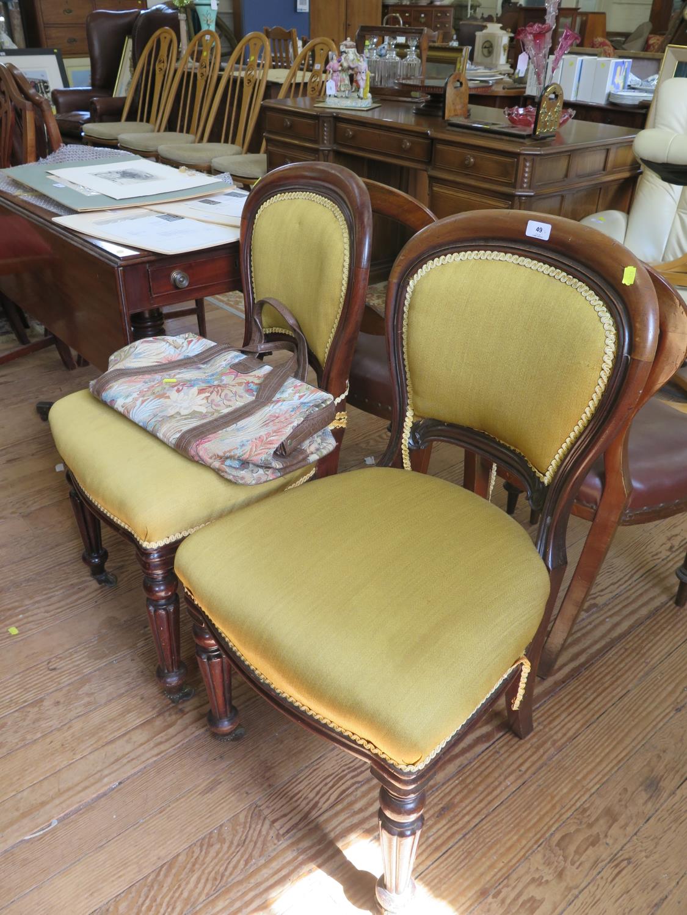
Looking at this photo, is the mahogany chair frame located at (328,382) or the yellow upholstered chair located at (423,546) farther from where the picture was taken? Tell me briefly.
Farther: the mahogany chair frame
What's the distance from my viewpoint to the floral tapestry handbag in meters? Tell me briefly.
Approximately 1.70 meters.
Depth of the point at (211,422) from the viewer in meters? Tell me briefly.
Around 1.65 meters.
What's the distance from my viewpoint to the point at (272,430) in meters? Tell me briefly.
The point at (272,430) sits about 1.63 meters away.
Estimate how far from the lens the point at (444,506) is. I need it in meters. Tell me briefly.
Approximately 1.58 meters.
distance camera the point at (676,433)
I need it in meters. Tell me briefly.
The camera is 1.75 meters from the point at (676,433).
